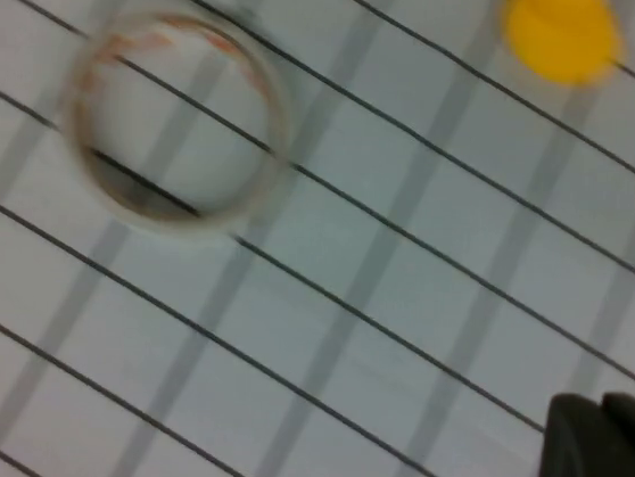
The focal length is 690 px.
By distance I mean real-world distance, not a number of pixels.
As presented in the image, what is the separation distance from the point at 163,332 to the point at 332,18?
0.177m

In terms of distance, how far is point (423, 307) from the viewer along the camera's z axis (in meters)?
0.337

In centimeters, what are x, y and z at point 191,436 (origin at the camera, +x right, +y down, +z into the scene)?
(-5.9, 9.3, 32.2)

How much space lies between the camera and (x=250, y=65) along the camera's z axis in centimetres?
34.1

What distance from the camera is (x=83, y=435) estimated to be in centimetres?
31.8

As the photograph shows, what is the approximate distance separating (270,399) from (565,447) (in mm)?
242

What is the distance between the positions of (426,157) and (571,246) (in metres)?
0.086

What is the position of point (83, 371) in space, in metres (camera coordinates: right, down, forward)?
(-0.109, 0.062, 0.322)

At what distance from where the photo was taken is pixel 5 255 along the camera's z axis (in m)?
0.327

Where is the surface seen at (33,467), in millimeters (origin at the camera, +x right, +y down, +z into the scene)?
(-129, 104, 313)

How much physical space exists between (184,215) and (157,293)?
4.0 centimetres

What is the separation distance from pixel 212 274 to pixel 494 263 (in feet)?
0.457

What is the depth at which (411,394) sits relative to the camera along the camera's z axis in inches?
13.23

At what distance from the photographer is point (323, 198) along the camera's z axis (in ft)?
1.109

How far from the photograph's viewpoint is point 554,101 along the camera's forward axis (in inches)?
14.09

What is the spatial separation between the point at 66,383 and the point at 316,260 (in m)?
0.131

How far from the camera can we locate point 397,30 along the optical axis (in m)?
0.356

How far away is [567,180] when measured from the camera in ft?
1.155
